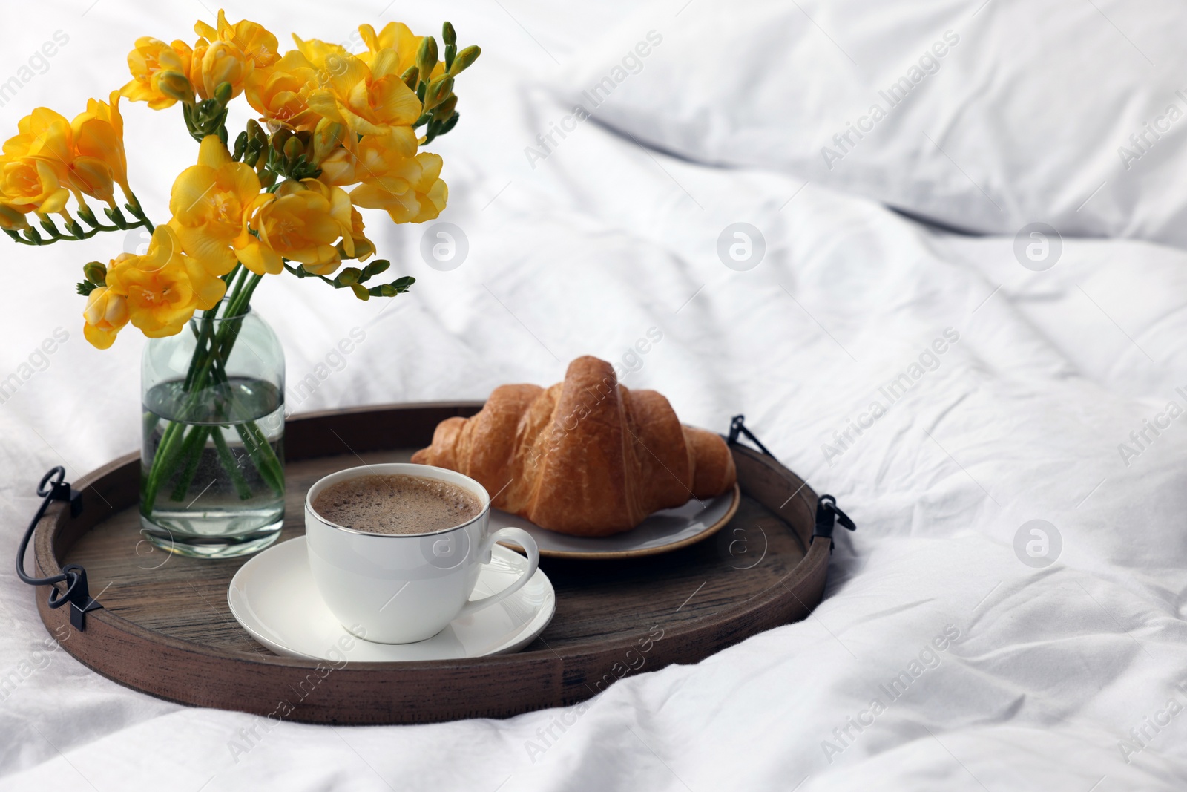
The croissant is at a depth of thirty-one inches.
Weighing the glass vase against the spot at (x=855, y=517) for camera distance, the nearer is the glass vase.
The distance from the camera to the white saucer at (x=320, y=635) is twenty-seven inches.
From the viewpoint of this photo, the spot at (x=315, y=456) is thirty-five inches away.
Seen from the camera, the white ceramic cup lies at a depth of twenty-six inches.
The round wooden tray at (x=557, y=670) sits twenty-six inches from the camera.
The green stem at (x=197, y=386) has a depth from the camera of twenty-nine inches.
